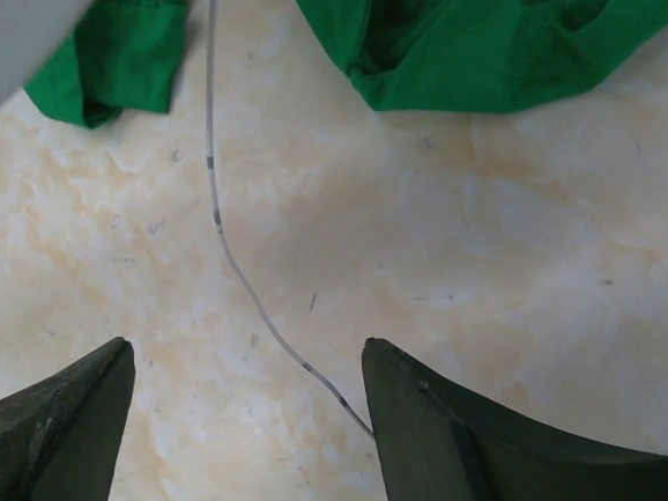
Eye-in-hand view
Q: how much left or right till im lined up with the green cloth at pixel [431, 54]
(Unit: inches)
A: 2.7 in to the right to line up with the green cloth at pixel [431, 54].
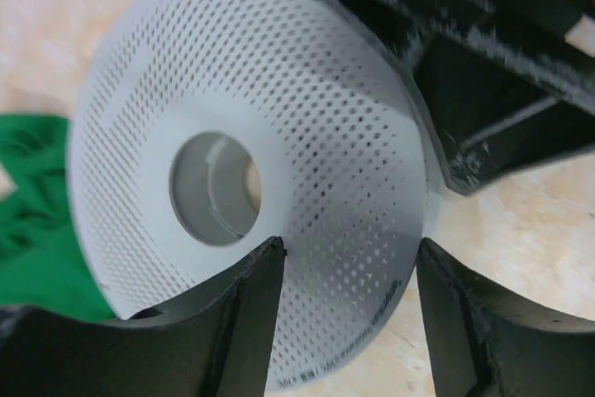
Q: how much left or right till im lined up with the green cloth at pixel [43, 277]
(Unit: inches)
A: 8.7 in to the left to line up with the green cloth at pixel [43, 277].
